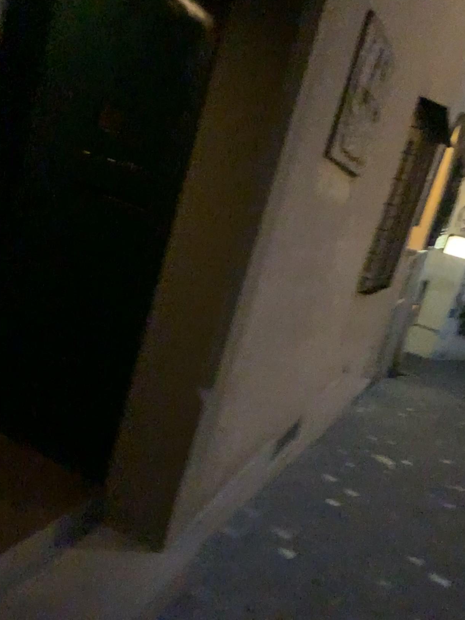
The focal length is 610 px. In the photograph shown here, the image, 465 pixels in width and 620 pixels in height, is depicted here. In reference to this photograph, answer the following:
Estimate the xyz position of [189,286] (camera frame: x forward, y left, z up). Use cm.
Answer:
(209, 15, 8)

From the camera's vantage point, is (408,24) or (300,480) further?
(300,480)

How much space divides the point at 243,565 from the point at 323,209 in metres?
1.73

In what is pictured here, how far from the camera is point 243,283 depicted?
2.26 meters

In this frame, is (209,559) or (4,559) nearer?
(4,559)

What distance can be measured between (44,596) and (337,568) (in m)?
1.69

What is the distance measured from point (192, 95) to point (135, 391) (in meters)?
1.05

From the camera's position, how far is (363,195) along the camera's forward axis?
4048mm

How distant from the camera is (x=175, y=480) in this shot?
2260 millimetres

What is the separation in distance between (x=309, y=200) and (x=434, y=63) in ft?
8.23

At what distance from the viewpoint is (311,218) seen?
2.90 meters

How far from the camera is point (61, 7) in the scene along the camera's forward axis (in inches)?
85.0

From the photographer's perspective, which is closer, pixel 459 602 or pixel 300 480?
pixel 459 602

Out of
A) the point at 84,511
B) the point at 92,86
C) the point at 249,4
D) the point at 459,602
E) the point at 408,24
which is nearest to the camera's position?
the point at 249,4

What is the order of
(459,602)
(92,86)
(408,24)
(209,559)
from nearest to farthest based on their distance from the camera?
(92,86)
(209,559)
(459,602)
(408,24)

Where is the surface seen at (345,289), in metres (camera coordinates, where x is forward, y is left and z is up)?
(4.56, -0.85, 0.16)

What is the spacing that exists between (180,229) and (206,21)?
2.23 feet

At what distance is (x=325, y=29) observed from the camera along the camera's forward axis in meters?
2.13

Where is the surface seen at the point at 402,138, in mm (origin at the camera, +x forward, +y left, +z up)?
(4748, -1337, 1347)

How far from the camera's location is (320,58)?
85.6 inches

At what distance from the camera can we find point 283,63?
75.6 inches

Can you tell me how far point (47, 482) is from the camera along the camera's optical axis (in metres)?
2.24

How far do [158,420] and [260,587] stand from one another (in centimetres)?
97
